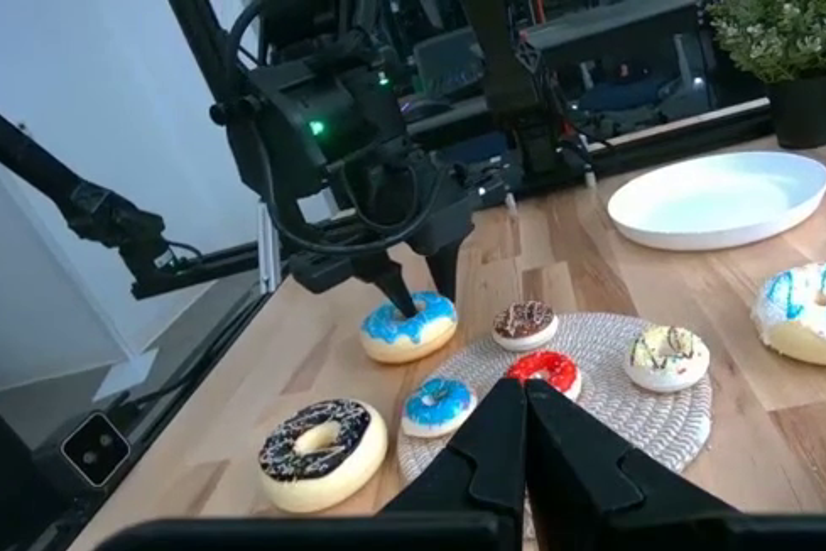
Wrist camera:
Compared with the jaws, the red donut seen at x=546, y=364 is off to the right.
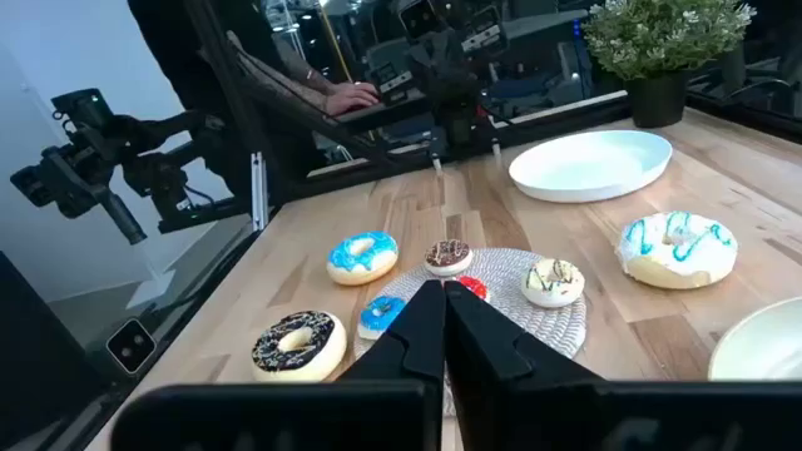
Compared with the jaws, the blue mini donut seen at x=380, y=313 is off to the left.
